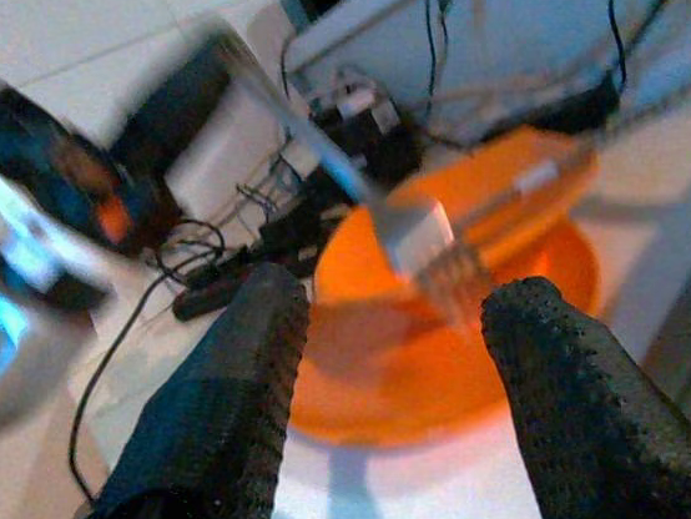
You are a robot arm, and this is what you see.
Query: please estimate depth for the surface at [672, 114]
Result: I'd estimate 41.0 cm.
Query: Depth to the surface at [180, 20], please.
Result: 70.6 cm.
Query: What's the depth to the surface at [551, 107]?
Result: Depth: 49.3 cm.
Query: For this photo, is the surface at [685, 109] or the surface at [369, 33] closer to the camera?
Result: The surface at [685, 109] is nearer.
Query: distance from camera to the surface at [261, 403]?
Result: The surface at [261, 403] sits about 6.9 cm away.
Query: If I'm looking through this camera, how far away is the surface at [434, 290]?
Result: Looks like 22.7 cm.
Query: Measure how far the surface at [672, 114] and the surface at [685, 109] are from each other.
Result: Best guess: 1.0 cm.
